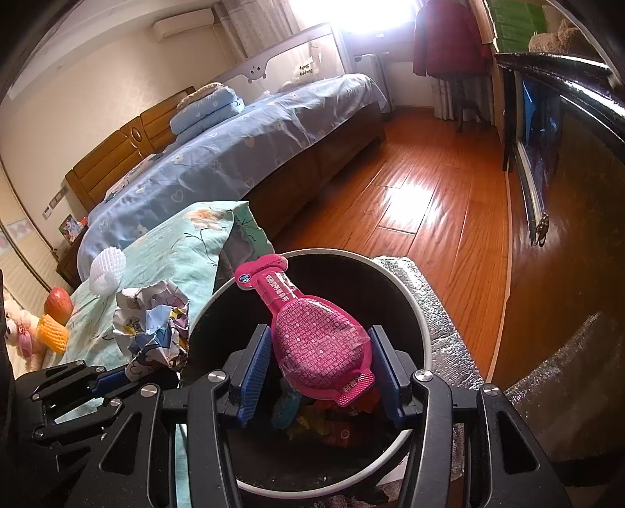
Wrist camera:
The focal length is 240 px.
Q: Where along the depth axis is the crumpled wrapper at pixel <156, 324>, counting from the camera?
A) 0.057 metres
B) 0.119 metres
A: B
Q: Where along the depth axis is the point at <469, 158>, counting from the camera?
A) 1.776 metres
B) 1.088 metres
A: B
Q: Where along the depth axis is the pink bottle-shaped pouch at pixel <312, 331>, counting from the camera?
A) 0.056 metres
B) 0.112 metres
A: B
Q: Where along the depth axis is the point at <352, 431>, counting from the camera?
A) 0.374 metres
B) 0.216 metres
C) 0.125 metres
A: B
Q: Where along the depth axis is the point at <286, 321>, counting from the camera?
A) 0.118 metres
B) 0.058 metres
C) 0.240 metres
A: A
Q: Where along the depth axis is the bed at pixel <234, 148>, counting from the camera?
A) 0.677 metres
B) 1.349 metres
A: A
